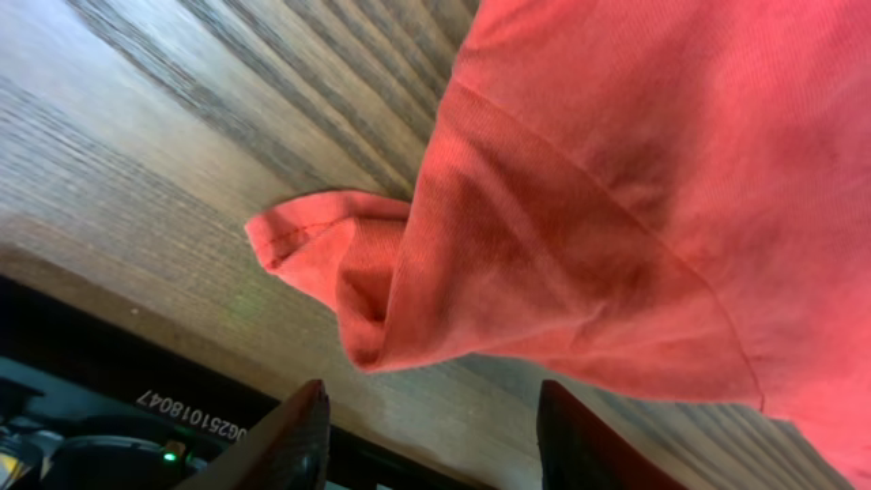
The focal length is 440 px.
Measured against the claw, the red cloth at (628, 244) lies right.
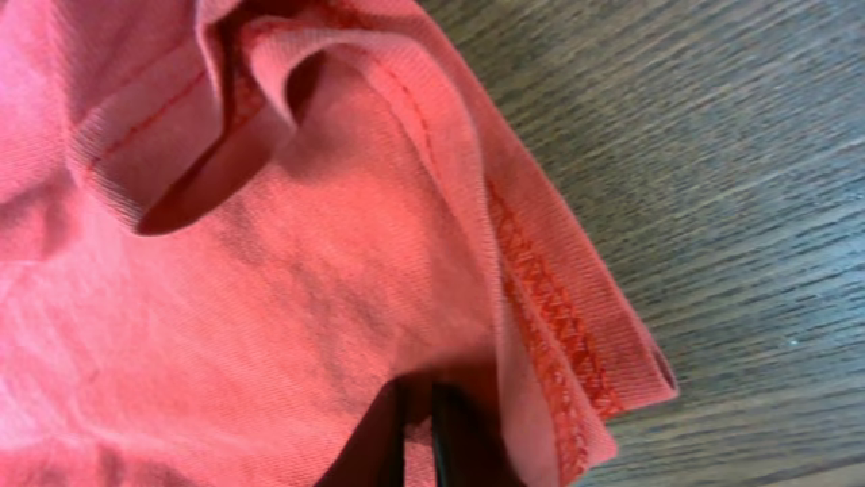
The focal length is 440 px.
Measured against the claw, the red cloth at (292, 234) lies left.
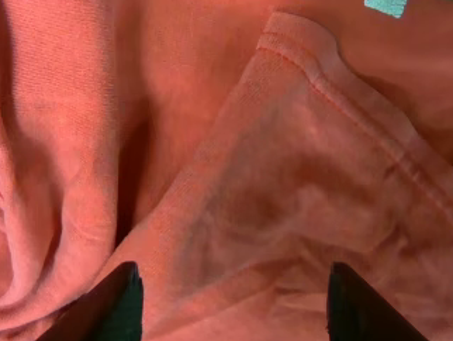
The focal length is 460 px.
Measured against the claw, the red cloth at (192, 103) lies left.
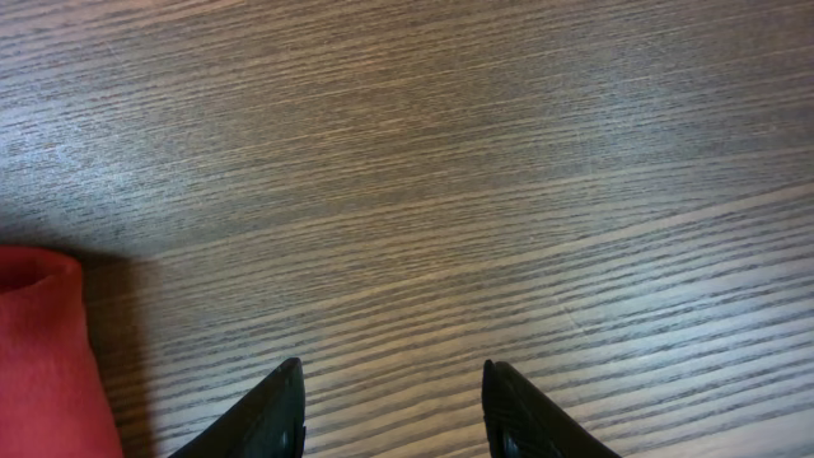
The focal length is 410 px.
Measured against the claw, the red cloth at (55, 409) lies left.
